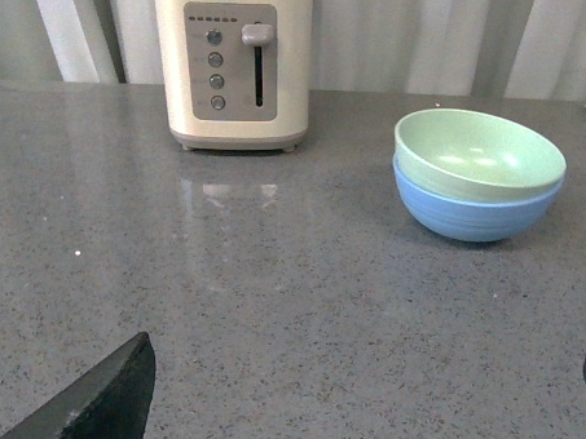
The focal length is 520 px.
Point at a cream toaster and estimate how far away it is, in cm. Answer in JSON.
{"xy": [236, 49], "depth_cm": 48.8}
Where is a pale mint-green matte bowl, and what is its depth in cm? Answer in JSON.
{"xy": [481, 153], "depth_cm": 48.7}
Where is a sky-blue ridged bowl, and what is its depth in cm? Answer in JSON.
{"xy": [472, 217], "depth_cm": 38.8}
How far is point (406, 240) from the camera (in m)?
0.43
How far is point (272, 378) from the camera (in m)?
0.30
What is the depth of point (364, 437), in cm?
26.9
